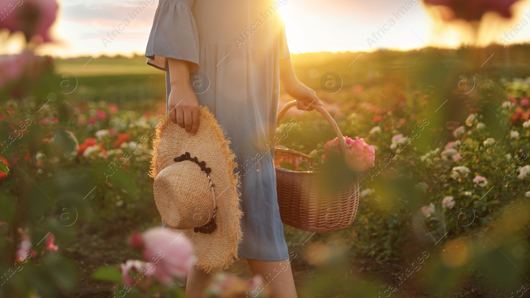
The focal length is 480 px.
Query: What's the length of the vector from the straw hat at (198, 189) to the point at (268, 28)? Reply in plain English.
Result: A string stretched from the straw hat at (198, 189) to the point at (268, 28) would measure 19.7 inches.
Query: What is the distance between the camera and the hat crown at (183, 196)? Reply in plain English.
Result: The depth at the hat crown at (183, 196) is 45.4 inches.
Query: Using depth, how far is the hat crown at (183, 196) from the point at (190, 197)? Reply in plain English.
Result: The actual distance between the hat crown at (183, 196) and the point at (190, 197) is close to 0.7 inches.
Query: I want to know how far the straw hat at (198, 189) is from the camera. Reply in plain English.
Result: In this image, the depth of the straw hat at (198, 189) is roughly 46.3 inches.
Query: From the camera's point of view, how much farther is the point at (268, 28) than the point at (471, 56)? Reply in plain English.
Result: The difference in camera distance, the point at (268, 28) minus the point at (471, 56), is 7.5 inches.
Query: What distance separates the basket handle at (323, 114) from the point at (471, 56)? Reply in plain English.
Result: distance from the basket handle at (323, 114) to the point at (471, 56) is roughly 18.5 inches
